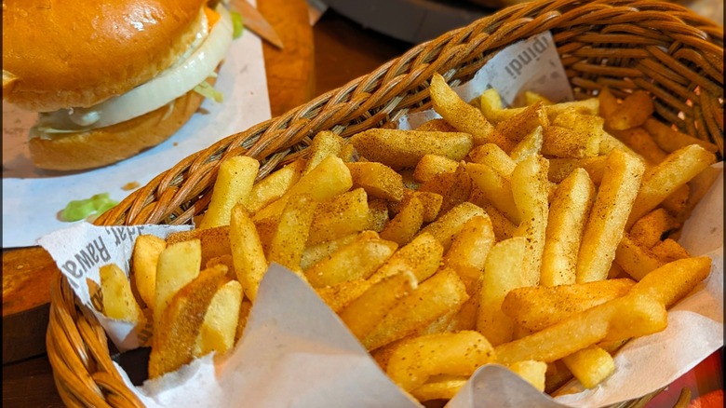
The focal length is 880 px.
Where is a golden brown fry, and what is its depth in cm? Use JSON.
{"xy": [609, 216], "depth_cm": 27.8}
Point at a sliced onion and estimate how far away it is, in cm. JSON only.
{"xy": [153, 88], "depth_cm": 37.9}
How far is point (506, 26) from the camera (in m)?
0.337
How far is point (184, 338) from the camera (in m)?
0.240
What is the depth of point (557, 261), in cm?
26.7
